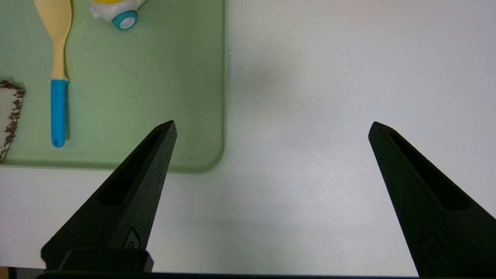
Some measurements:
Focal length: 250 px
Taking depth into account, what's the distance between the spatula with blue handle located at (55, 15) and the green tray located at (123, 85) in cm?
10.5 cm
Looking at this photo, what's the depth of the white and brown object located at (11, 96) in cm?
28.7 cm
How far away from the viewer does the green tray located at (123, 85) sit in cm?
29.2 cm
